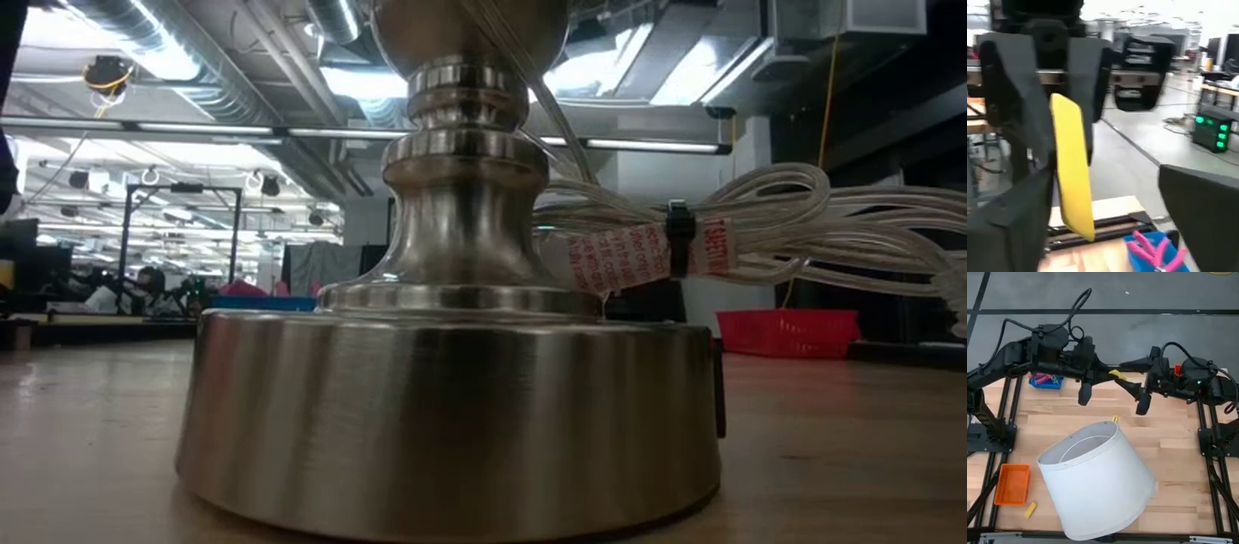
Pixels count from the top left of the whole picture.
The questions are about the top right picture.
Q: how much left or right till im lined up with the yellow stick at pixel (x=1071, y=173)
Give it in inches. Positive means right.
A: -0.6
